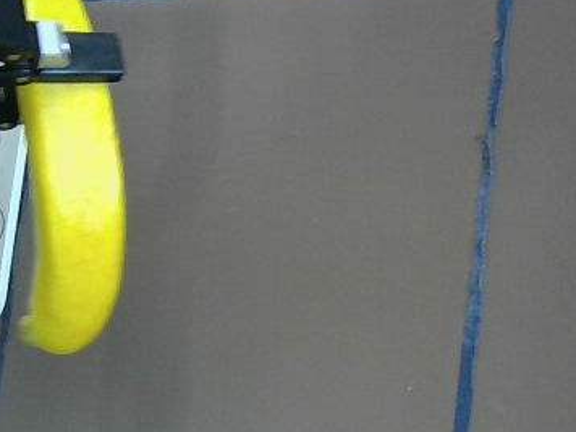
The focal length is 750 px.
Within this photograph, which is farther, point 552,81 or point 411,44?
point 411,44

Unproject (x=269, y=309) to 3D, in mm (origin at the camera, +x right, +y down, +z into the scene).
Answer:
(-13, 64, 524)

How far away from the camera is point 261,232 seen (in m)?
0.531

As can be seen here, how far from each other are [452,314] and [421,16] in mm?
192

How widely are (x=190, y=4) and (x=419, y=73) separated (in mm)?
204

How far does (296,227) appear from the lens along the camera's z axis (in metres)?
0.517

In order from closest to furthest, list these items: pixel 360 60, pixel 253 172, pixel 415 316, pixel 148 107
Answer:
pixel 415 316
pixel 360 60
pixel 253 172
pixel 148 107

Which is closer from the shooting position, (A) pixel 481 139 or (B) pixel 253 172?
(A) pixel 481 139

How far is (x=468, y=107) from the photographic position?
18.12 inches

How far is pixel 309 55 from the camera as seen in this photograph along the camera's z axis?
520 millimetres

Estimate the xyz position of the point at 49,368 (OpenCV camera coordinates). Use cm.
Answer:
(-19.3, 12.3, 62.3)

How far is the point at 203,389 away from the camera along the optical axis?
1.793 feet

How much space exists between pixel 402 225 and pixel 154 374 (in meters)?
0.225

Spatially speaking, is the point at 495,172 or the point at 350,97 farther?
the point at 350,97

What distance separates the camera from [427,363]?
46.4cm

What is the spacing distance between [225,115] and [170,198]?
7.7 cm

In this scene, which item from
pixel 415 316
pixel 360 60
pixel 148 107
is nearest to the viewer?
pixel 415 316

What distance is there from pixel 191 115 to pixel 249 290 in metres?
0.142

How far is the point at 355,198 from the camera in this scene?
49.6 centimetres

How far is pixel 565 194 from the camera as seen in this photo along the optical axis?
42.9 cm

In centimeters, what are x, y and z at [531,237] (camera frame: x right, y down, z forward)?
(14.3, 1.2, 43.7)

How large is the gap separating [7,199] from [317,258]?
12.21 inches

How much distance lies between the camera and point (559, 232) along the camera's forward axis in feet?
1.408
